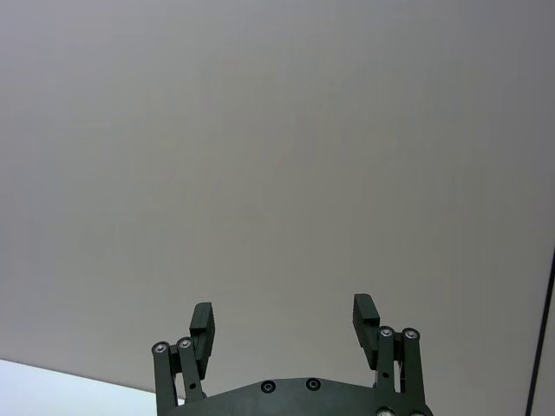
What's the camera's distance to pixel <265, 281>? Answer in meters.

Around 0.358 m.

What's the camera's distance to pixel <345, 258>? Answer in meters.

Around 0.327 m.

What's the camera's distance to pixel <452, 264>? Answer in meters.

Around 0.300 m.

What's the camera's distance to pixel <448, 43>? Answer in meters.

Around 0.262 m.

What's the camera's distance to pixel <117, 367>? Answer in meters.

Around 0.452 m.

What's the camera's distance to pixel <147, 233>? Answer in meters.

Around 0.387 m.

